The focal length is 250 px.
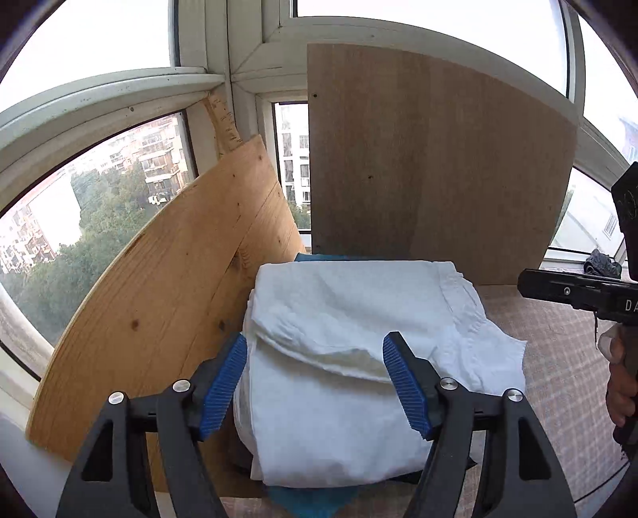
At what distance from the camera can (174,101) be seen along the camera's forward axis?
0.190 meters

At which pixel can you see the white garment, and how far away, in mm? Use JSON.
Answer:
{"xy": [351, 343], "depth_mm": 166}

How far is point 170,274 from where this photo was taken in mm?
159

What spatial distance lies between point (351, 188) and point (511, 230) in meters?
0.321

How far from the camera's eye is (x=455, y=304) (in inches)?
7.92

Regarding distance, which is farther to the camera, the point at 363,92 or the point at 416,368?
the point at 363,92

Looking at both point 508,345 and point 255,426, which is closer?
point 255,426

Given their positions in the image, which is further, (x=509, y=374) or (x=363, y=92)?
(x=363, y=92)

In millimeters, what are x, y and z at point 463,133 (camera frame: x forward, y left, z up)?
(267, -214, 199)

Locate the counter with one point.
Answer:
[558, 359]

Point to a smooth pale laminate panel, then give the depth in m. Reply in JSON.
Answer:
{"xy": [439, 167], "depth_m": 0.305}

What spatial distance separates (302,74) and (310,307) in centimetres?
32.1

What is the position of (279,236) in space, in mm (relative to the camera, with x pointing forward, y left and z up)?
(366, 56, 51)

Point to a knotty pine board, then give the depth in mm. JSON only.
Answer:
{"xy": [168, 287], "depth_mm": 154}

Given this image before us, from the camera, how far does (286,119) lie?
0.359m

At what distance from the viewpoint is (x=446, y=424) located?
5.2 cm

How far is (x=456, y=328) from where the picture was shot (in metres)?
0.183

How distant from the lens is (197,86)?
0.207 metres

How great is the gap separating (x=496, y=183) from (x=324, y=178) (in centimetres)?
28.8

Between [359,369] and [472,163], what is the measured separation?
33.9 cm

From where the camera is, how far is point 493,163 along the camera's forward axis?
0.934 feet
